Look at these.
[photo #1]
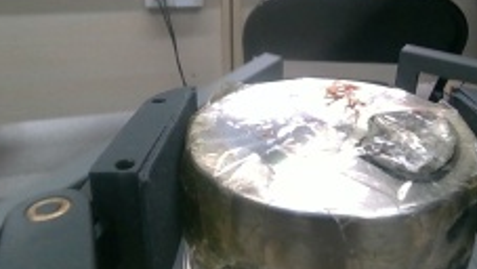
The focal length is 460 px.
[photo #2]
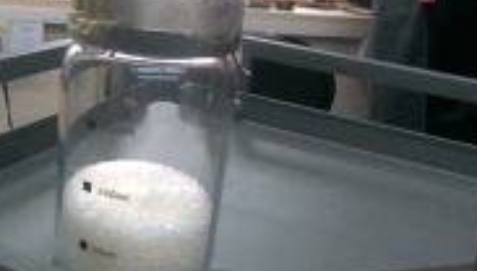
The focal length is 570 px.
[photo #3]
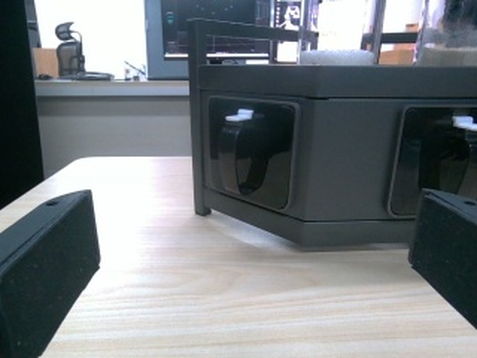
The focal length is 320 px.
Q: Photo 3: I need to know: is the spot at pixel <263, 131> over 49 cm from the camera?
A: nope
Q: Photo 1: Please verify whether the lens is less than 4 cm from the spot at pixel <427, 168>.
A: nope
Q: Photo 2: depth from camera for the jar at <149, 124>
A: 18.1 cm
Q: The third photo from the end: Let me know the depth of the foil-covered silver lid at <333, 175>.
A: 7.1 cm
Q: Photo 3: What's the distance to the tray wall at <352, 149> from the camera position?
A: 23.6 cm
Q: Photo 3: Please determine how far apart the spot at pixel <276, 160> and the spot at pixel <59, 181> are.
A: 33.7 cm
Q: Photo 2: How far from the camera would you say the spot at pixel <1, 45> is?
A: 141.7 cm
